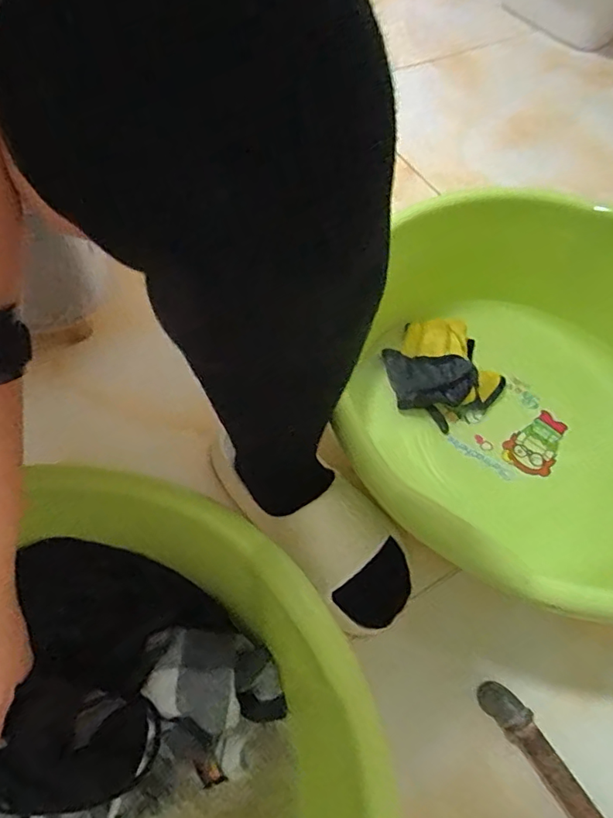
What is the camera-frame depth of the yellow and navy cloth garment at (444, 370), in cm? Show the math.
Edges: (407, 324), (476, 416)
Real size across the view ≈ 13.9 cm
Size in pixels = √((476 - 407)² + (416 - 324)²) = 115 px
Focal length ≈ 530 px
Distance = focal length · real size / size in pixels = 530 · 13.9 / 115 = 64.1 cm
